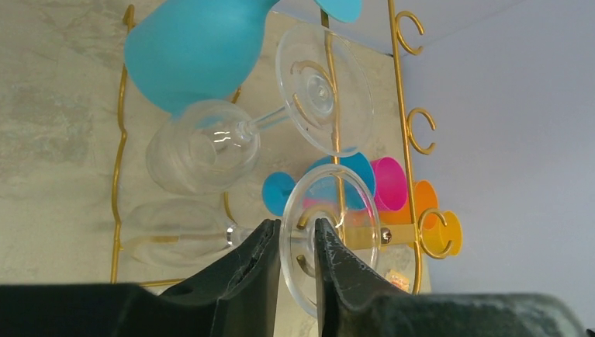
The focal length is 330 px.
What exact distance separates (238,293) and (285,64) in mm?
110

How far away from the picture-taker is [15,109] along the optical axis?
0.36 m

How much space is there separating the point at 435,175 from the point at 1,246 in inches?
32.41

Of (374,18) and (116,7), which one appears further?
(374,18)

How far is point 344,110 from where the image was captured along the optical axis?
0.577ft

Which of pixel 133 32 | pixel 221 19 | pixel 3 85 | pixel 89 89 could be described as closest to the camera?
pixel 221 19

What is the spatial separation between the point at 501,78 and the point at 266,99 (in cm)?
54.2

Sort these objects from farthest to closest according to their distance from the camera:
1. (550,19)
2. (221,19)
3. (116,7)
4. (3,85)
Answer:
(550,19)
(116,7)
(3,85)
(221,19)

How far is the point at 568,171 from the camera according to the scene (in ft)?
2.07

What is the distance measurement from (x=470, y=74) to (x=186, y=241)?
2.390 ft

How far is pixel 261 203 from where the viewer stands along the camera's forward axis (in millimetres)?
537

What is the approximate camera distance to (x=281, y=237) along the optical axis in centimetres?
13.1

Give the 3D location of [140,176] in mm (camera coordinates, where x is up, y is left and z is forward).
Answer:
(-10, 199, 430)

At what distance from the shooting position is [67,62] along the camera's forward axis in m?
0.40

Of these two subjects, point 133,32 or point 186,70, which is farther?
point 133,32

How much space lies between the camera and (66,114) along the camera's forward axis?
391mm

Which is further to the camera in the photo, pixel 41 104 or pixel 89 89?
pixel 89 89

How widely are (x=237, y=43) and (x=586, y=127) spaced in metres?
0.71

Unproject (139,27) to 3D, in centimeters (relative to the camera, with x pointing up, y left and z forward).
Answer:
(10.7, 12.0, 25.7)

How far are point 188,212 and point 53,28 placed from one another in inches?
10.55

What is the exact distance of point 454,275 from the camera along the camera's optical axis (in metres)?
0.80

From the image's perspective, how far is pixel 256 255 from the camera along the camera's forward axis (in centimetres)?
9.8

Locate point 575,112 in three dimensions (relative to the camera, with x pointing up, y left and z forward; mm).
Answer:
(109, -547, 623)
